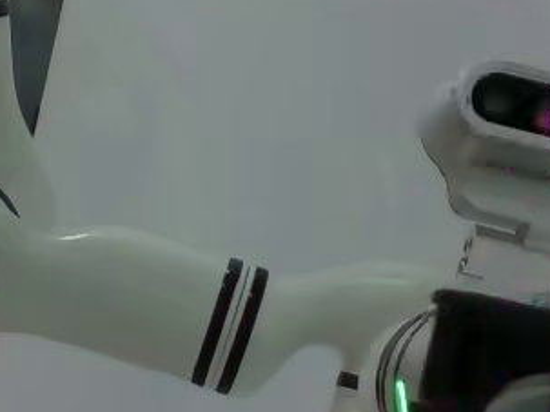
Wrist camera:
> i need the depth for the spot at 340,196
Use cm. Format: JSON
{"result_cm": 69.2}
> Give the depth of the spot at 255,69 relative to the camera. Use cm. Format: JSON
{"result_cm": 69.3}
> Which is the more distant of the spot at 227,342 and the spot at 71,146? Format: JSON
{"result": "spot at 71,146"}
> The spot at 255,69 is how far from the spot at 71,146? Use cm. Format: JSON
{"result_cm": 12.8}
> Compute the depth of the spot at 512,11 in camera coordinates. Use cm. Format: JSON
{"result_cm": 68.2}
> how far away is the spot at 374,17 from the camera in this shot
Use cm. Format: JSON
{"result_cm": 68.8}
